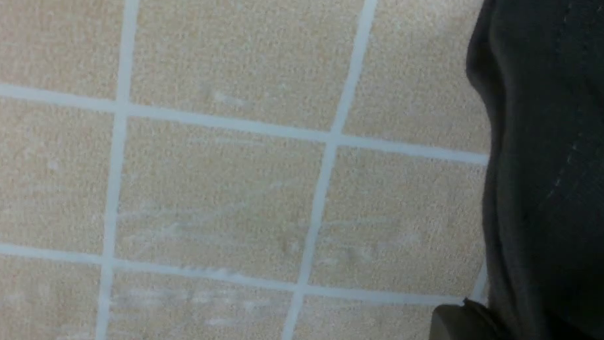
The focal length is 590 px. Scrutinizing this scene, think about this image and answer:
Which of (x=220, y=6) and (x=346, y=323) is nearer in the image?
(x=220, y=6)

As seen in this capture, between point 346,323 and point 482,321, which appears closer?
point 482,321

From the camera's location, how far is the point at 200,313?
0.152m

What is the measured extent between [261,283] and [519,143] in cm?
7.1

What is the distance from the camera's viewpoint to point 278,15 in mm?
127

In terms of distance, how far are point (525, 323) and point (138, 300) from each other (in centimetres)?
9.0

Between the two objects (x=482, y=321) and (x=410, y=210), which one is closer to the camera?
(x=482, y=321)

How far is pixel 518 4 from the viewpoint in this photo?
136mm

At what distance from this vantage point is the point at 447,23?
134mm

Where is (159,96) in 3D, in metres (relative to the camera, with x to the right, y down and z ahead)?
(-0.031, -0.016, 0.129)

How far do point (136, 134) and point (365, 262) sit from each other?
0.067 metres

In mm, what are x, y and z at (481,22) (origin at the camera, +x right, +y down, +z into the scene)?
(39, -32, 135)

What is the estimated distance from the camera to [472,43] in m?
0.137

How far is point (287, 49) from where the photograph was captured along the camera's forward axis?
130 mm

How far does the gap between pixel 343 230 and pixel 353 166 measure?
0.68 inches

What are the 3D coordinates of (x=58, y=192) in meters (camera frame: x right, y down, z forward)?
(-0.056, 0.005, 0.133)

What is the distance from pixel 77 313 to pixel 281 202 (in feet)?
0.195

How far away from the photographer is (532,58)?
5.55 inches

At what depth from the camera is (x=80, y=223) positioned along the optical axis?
13.7 centimetres

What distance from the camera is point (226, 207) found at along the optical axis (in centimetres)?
14.1

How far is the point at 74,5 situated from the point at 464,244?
109 millimetres
